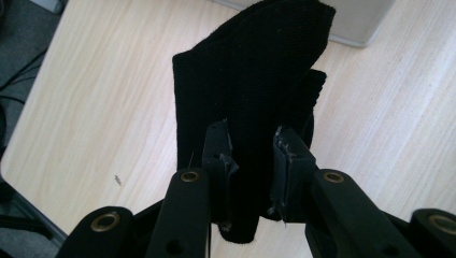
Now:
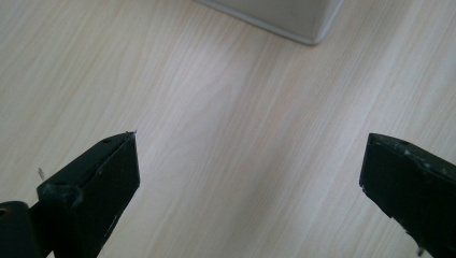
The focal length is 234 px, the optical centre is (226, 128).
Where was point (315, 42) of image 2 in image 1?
[365, 45]
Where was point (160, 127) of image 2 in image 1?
hidden
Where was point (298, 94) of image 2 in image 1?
[347, 100]
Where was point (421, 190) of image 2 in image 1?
on the gripper
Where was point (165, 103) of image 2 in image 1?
hidden
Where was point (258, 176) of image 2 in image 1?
hidden
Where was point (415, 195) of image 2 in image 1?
on the gripper
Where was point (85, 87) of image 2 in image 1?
[144, 102]
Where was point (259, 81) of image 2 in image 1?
hidden
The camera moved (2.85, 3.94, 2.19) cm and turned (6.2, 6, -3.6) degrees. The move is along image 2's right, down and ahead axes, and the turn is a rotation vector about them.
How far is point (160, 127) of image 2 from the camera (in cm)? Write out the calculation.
Match in image 1: hidden, so can't triangulate
Estimated depth ≈ 24.9 cm
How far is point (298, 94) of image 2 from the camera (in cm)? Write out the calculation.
Match in image 1: (347, 100)
Lens distortion: small
Without the rotation = (347, 100) rotated by (-6.2, -6, 3.6) degrees = (318, 133)
Disparity in y = 133 − 94 = 39 px
Pixels from centre = 133 − 128 = 5 px
Depth = (focal length × move down − pixels from centre × move ahead) / disparity = (234 × 3.94 − 5 × 2.19) / 39 = (921.96 − 10.95) / 39 = 911.01 / 39 = 23.4 cm
